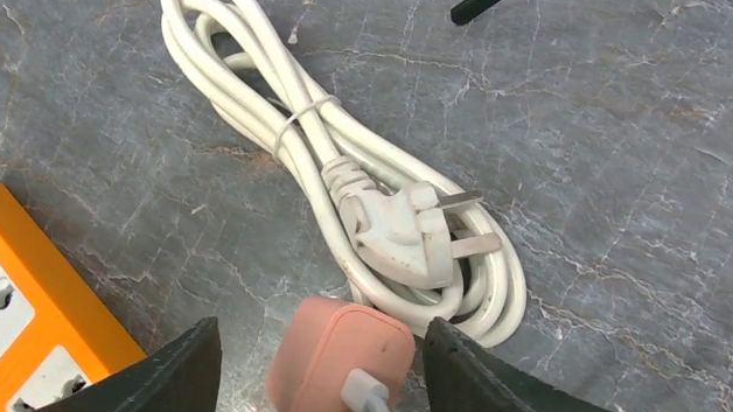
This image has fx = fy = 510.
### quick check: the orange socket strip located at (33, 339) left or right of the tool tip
left

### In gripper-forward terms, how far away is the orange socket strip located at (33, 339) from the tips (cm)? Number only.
1.8

